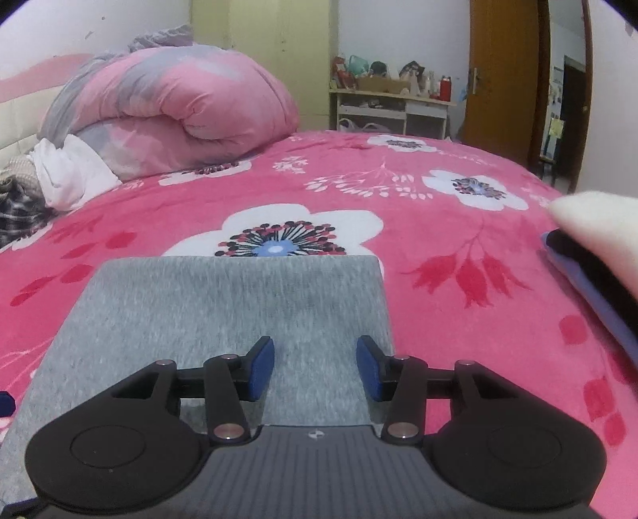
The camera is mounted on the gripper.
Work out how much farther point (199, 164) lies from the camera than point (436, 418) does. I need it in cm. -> 47.4
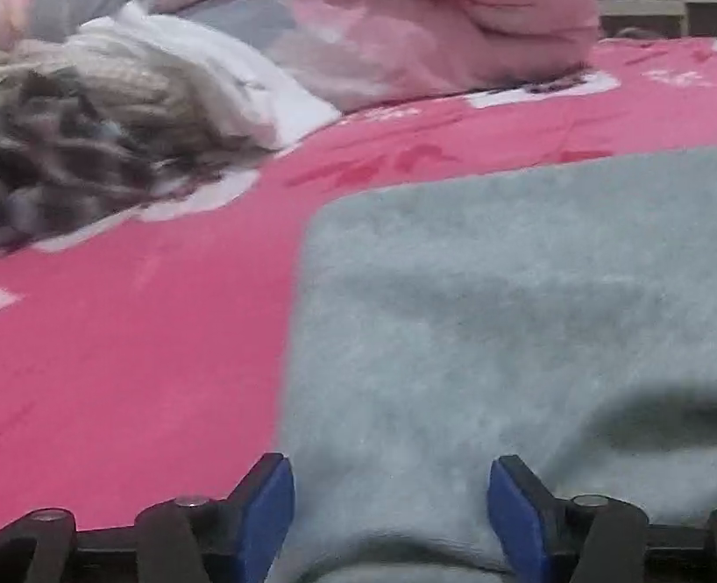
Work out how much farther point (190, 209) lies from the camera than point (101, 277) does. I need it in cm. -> 11.8
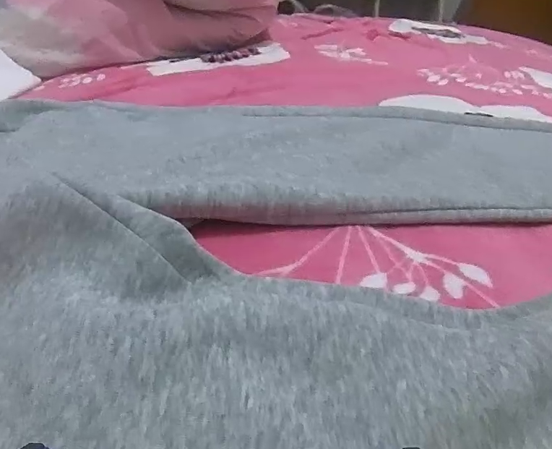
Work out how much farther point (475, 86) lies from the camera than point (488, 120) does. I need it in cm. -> 14.3
